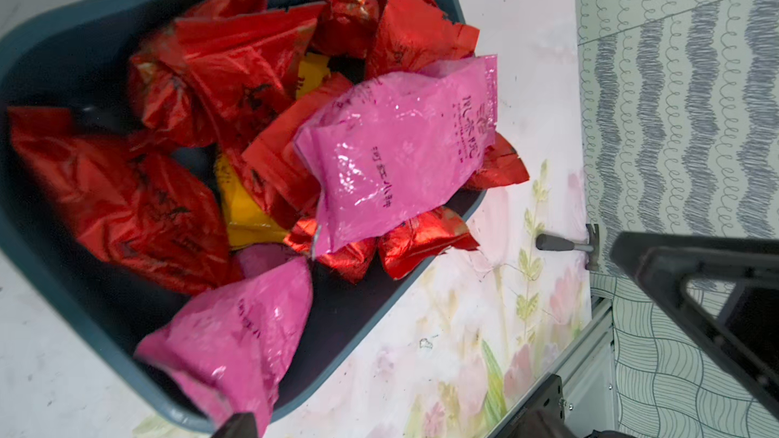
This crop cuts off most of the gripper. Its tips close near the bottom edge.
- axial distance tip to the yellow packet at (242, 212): 0.101 m.
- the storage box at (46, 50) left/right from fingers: Left: 0.107 m.
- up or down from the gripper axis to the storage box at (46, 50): Up.
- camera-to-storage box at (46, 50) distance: 0.113 m.
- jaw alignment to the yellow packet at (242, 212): Left: 0.073 m and up: 0.012 m.
